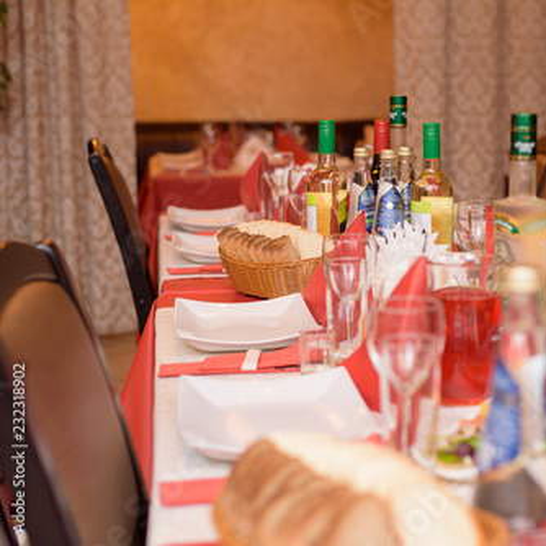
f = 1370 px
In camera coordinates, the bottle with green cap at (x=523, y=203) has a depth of 1.86 metres.
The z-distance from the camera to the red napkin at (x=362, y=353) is 1.77 metres.
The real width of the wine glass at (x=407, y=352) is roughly 0.08 metres.
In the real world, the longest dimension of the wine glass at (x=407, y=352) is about 0.17 metres.
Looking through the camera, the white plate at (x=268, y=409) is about 1.70 metres away.
